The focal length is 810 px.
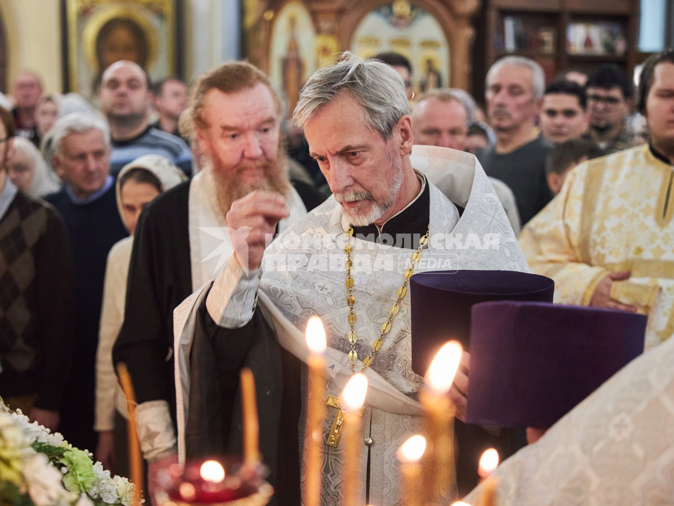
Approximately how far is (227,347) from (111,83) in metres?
3.48

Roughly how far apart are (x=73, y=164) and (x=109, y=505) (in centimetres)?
289

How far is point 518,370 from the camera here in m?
1.20

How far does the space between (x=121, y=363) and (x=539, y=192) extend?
8.42 feet

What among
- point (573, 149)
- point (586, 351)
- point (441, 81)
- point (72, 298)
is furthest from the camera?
point (441, 81)

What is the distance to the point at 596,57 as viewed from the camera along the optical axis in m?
10.4

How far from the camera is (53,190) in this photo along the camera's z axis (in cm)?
452

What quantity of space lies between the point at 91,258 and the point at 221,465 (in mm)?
3018

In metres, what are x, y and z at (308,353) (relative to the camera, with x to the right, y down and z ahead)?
(-0.07, 0.25, 2.06)

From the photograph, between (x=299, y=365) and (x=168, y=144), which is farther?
(x=168, y=144)

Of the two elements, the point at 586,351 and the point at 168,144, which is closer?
the point at 586,351

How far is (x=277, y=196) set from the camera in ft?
5.80

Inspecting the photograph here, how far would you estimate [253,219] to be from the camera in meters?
1.76

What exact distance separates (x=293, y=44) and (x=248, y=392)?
9126mm

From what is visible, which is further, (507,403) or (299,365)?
(299,365)

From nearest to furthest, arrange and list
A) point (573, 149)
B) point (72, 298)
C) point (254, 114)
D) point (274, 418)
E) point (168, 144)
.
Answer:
1. point (274, 418)
2. point (254, 114)
3. point (72, 298)
4. point (573, 149)
5. point (168, 144)

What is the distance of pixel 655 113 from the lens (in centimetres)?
304

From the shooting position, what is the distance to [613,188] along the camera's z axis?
316 cm

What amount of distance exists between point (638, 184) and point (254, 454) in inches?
101

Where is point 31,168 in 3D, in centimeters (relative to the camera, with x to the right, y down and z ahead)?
(-166, -46, 444)

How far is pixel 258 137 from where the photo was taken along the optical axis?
2752 millimetres

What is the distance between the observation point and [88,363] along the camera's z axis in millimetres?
3694

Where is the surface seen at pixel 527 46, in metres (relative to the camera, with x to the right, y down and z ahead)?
(2.44, -2.64, 10.41)
